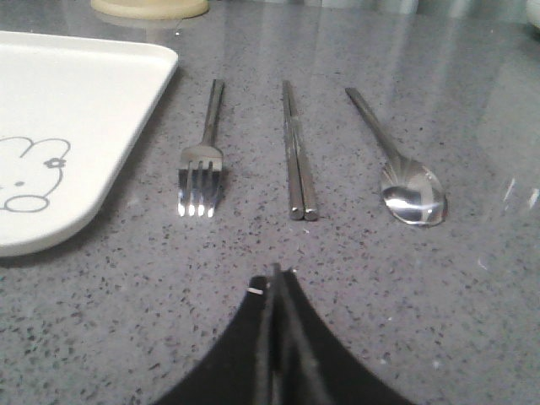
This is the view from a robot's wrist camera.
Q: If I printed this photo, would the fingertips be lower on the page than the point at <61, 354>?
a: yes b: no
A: b
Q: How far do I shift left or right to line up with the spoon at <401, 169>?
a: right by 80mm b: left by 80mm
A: a
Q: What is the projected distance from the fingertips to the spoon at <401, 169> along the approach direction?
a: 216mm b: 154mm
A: b
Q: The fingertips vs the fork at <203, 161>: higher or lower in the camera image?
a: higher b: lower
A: b
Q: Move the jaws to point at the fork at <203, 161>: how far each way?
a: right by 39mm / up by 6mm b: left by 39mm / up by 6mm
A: b
